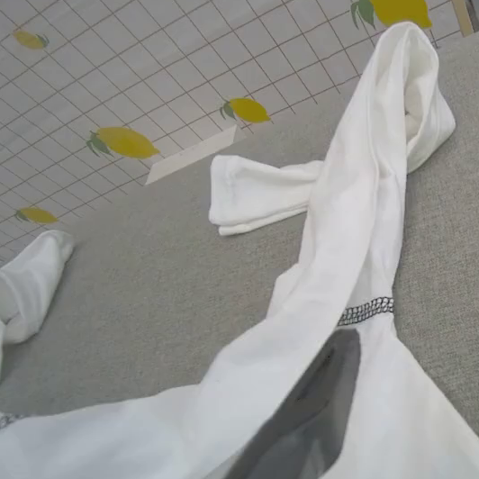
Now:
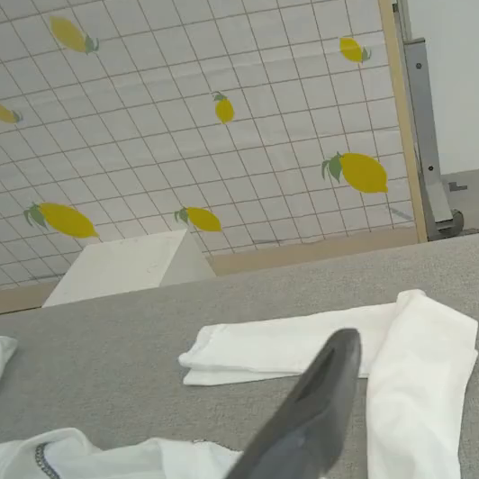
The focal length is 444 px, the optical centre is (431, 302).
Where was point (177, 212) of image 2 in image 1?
[222, 108]
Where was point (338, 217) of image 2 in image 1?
hidden
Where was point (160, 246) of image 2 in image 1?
[216, 147]
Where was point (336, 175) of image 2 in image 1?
[369, 19]
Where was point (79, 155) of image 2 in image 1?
[112, 67]
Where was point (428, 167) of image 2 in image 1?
out of view
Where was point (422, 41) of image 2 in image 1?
out of view
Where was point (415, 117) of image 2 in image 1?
out of view
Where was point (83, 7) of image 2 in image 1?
out of view
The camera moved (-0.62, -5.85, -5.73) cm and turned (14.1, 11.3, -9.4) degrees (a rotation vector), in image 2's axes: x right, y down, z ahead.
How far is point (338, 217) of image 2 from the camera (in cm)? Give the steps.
Same point in image 1: hidden, so can't triangulate
Depth ~ 90.0 cm
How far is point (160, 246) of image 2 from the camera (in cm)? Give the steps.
Same point in image 1: (216, 147)
Lens distortion: small
Corrected for the turn = (216, 147) rotated by (-14.1, -11.3, 9.4) degrees = (137, 210)
Parallax in y = 210 - 246 = -36 px
Pixels from centre = 210 - 302 = -92 px
Depth = (focal length * move down - pixels from centre * move ahead) / parallax = (444 * (-5.85) - (-92) * (-5.73)) / (-36) = (-2597.4 - 527.16) / (-36) = -3124.56 / (-36) = 86.8 cm
